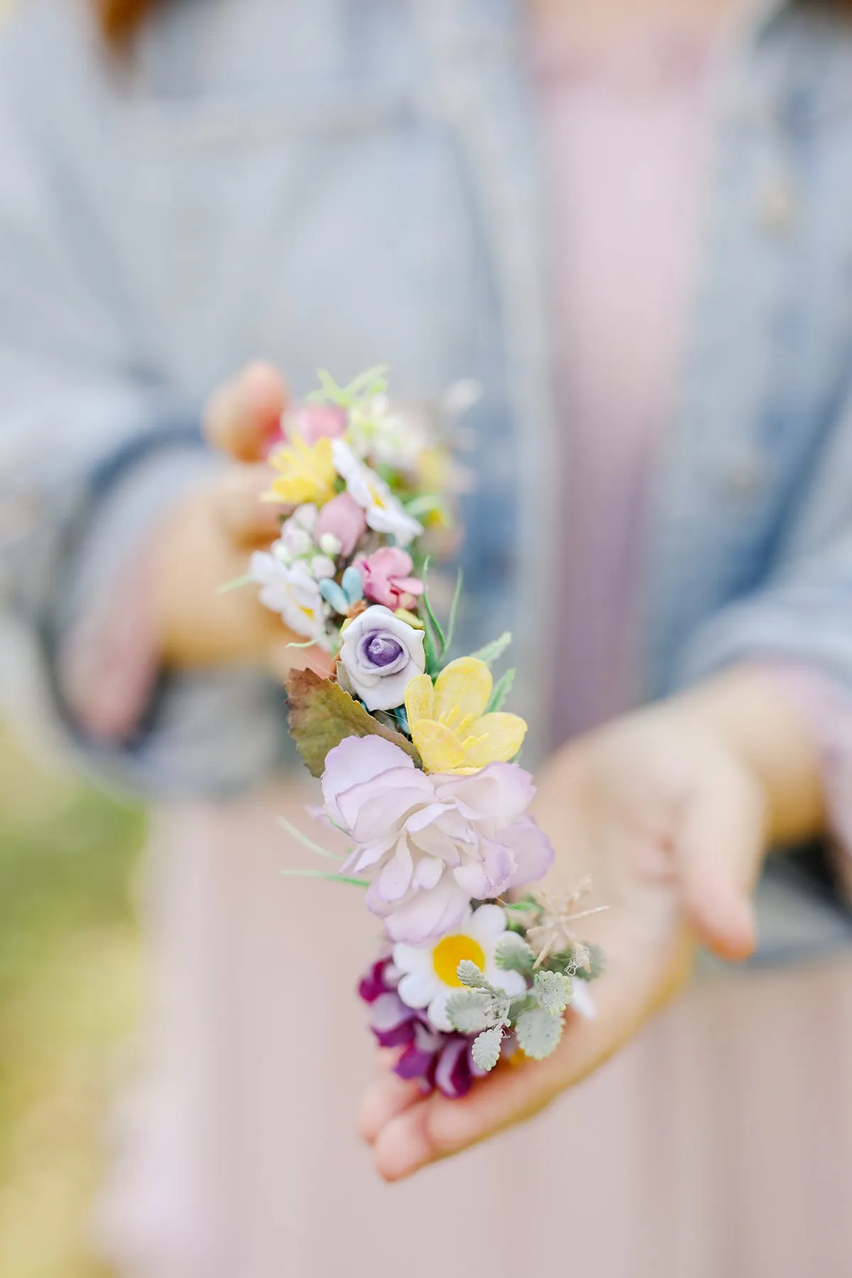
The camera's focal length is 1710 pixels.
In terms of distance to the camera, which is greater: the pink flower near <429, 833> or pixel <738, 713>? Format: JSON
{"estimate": "pixel <738, 713>"}
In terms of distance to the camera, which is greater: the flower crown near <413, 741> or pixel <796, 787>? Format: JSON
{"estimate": "pixel <796, 787>"}
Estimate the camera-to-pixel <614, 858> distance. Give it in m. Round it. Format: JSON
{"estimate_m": 0.46}
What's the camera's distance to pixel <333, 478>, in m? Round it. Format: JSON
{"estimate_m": 0.41}
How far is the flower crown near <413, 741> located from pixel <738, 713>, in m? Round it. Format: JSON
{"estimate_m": 0.17}
